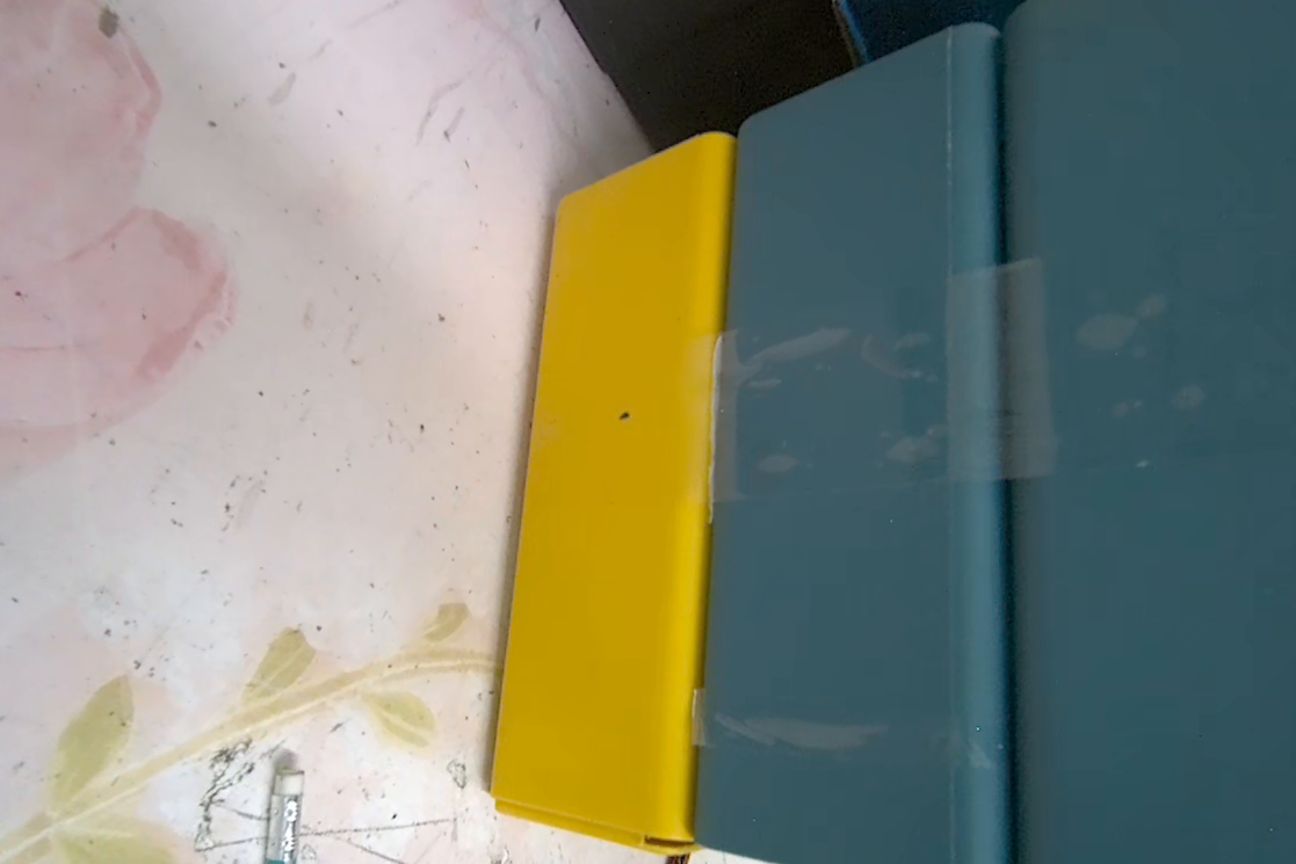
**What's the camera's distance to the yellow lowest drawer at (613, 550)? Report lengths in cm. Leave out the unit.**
23.3

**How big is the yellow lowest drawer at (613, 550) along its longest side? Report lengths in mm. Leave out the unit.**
202

